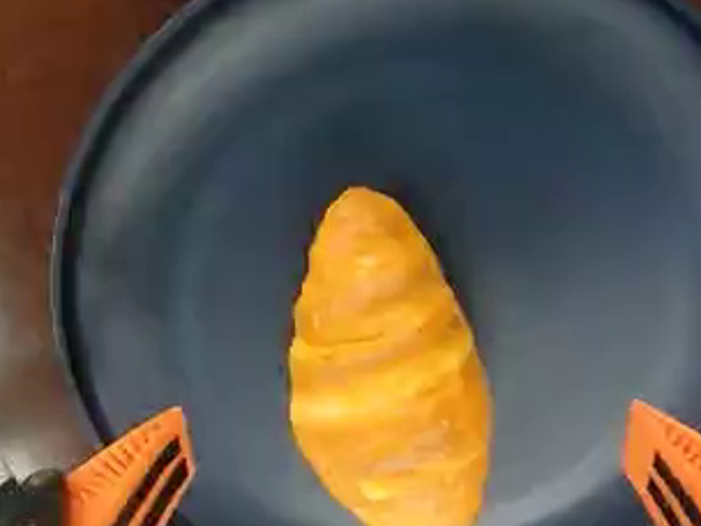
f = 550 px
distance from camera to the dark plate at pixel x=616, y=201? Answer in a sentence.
From the viewpoint of this photo, the dark plate at pixel x=616, y=201 is 17.8 centimetres away.
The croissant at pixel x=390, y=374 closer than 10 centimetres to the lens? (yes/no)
No
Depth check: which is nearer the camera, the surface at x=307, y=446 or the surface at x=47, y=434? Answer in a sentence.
Of the two, the surface at x=307, y=446 and the surface at x=47, y=434, the one nearest the camera is the surface at x=307, y=446.
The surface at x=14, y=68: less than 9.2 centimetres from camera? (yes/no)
No
